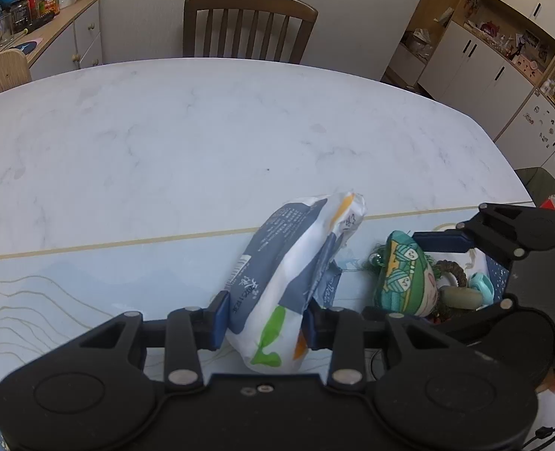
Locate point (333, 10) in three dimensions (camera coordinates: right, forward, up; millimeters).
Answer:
(227, 829, 835)

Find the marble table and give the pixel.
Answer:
[197,126]

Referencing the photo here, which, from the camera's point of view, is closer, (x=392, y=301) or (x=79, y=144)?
(x=392, y=301)

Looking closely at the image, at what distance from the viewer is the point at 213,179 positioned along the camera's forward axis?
234 millimetres

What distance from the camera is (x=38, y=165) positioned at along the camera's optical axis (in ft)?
0.644

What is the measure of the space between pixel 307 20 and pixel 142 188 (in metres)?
0.868

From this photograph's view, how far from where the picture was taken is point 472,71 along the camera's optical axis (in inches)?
61.34

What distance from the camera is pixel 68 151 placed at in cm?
21.3

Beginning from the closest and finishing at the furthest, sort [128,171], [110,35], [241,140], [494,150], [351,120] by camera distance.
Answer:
1. [128,171]
2. [241,140]
3. [351,120]
4. [494,150]
5. [110,35]

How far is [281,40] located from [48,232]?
0.950m

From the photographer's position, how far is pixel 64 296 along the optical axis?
0.149 metres

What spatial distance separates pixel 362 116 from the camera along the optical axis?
1.172 feet

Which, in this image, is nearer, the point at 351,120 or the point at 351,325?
the point at 351,325

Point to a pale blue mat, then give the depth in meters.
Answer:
(85,276), 0.162 meters

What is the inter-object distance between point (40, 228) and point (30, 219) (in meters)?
0.018

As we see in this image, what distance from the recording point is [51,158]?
20.4 cm

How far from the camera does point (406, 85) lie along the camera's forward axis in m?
2.261

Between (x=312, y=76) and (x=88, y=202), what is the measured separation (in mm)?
361

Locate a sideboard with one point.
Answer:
[66, 28]

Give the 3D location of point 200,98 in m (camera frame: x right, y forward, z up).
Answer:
(-0.090, 0.295, 0.150)
